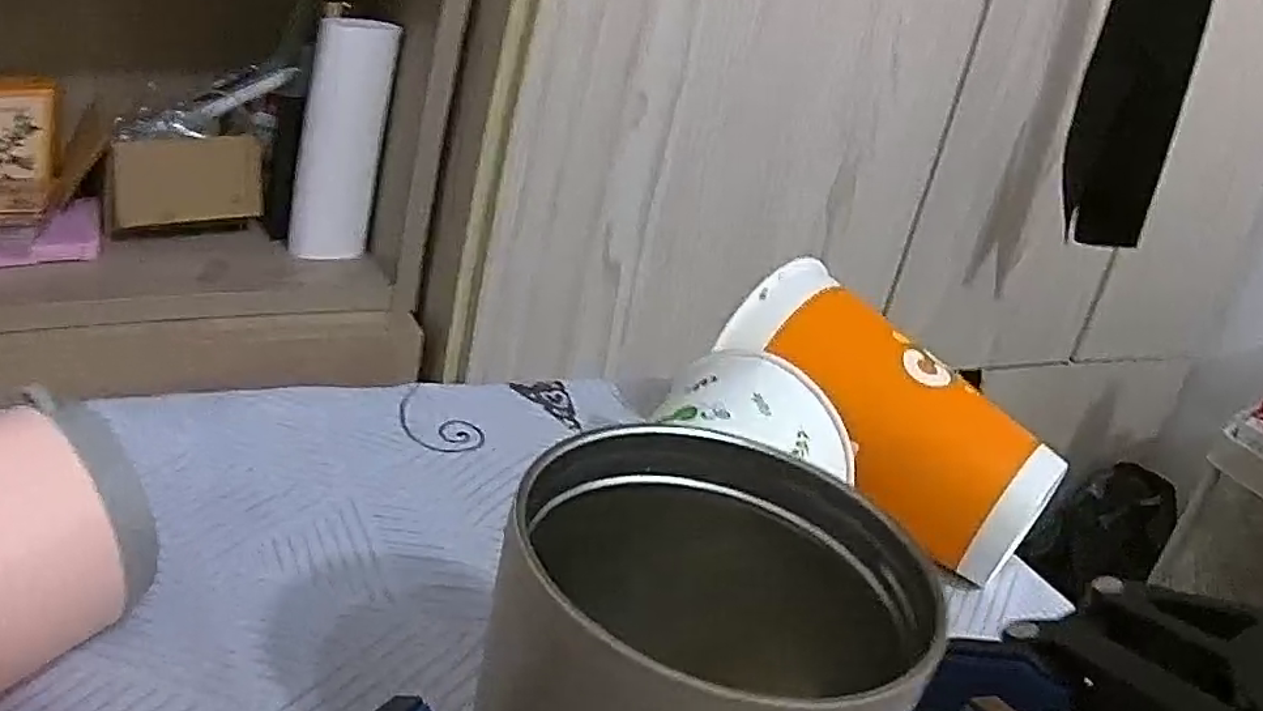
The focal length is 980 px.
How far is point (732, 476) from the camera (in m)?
0.195
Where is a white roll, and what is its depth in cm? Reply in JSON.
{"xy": [358, 51], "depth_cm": 61.6}
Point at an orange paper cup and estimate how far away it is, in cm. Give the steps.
Position in the image: (946, 464)
Endpoints: (744, 302), (1027, 531)
Size in pixels = sqrt((1027 - 744)^2 + (531 - 302)^2) = 364 px
Actual size ≈ 14.3 cm
Depth = focal length * actual size / size in pixels = 980 * 14.3 / 364 = 38.5 cm
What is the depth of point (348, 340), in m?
0.646
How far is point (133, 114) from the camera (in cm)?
67.2
